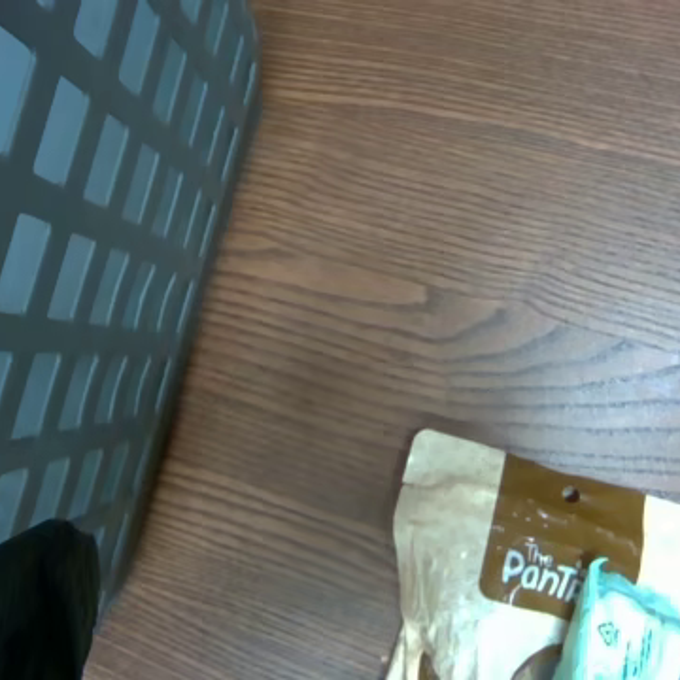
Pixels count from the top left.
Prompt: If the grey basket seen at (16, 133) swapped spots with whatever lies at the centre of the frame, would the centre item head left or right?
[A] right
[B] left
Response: B

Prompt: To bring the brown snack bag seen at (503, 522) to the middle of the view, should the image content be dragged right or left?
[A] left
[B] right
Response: A

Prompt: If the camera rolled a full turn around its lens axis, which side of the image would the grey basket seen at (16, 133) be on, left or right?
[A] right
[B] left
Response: B

